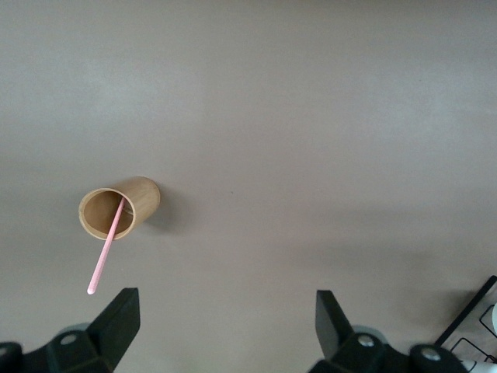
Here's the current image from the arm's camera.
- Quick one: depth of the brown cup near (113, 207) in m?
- The brown cup near (113, 207) appears at a camera distance of 0.518 meters.
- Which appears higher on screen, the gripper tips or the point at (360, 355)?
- The gripper tips are higher in the shot.
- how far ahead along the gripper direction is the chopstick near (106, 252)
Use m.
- Depth-wise, along the approach, the chopstick near (106, 252) lies in front of the fingers by 0.243 meters.
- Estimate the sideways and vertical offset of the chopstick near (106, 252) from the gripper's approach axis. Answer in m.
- The in-plane displacement from the gripper axis to the chopstick near (106, 252) amounts to 0.185 meters left and 0.058 meters down.
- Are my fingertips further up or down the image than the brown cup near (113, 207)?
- The fingertips are further down in the image.
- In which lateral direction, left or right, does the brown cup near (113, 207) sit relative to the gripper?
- Compared with the jaws, the brown cup near (113, 207) is off to the left.
